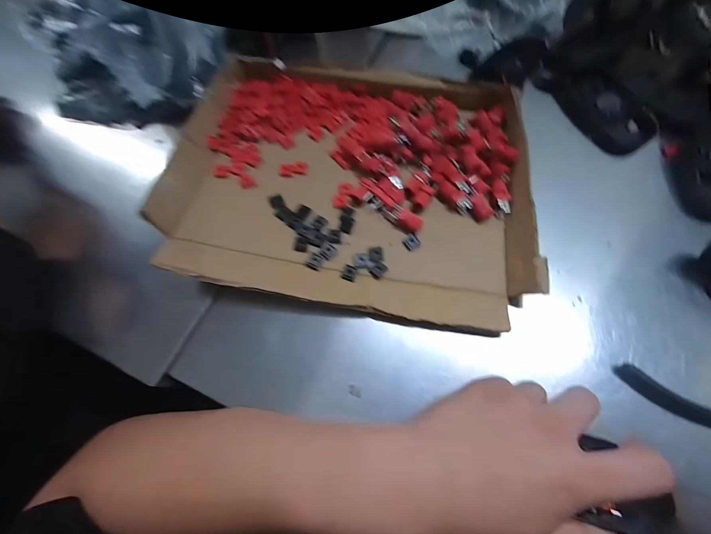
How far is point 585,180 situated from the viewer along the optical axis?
385 millimetres

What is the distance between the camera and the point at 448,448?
181mm

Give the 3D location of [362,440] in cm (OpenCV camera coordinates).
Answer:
(0.5, 10.7, 19.6)

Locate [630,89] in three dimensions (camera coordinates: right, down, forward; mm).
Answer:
(303, -196, 350)

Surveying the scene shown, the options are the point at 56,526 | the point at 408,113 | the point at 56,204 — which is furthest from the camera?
the point at 56,204

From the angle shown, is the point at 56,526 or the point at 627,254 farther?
the point at 627,254

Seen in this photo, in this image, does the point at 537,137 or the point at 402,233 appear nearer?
the point at 402,233

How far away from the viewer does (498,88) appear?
1.077ft

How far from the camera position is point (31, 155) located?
14.95 inches

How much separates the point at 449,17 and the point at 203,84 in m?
0.315

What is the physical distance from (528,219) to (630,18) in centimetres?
27.8

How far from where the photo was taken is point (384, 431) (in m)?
0.195

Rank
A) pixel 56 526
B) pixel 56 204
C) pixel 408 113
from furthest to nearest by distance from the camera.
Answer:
pixel 56 204 → pixel 408 113 → pixel 56 526

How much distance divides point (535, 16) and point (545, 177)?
0.609 feet

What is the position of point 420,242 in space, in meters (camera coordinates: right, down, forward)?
(0.061, -0.023, 0.295)

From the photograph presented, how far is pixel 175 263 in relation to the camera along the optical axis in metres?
0.257

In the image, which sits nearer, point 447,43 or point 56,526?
point 56,526

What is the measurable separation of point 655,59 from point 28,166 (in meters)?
0.732

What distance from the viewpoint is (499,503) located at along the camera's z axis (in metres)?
0.164

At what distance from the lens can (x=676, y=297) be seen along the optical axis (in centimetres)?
31.9

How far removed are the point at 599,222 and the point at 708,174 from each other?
9.4 centimetres

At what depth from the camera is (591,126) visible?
0.340 metres

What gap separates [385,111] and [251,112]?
0.146 meters
